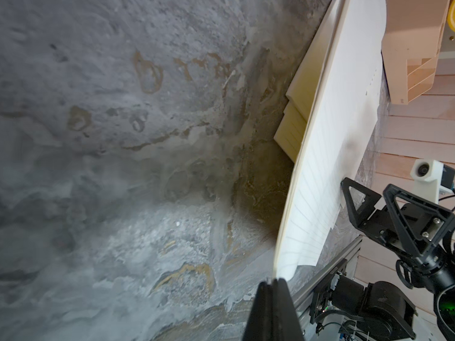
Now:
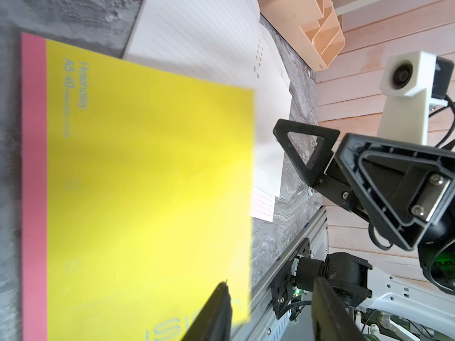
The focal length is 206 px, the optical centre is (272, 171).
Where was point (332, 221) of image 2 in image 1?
[365, 253]
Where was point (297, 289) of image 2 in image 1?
[329, 304]
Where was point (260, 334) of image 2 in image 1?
hidden
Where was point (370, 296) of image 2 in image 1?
[413, 338]
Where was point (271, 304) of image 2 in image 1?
[309, 308]
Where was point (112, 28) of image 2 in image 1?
[308, 24]
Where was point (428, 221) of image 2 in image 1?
moved
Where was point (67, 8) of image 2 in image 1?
[295, 1]
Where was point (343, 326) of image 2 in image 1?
on the gripper
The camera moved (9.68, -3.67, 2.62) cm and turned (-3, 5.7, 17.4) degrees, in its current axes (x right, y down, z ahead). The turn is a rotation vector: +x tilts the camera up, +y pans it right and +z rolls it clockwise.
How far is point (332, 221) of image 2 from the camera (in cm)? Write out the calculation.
In image 1: (365, 253)
Lens distortion: small, but non-square pixels can throw off triangulation
Depth by eye: about 72.5 cm
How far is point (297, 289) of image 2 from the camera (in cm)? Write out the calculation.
In image 1: (329, 304)
Lens distortion: small, but non-square pixels can throw off triangulation
Depth by eye: about 43.8 cm
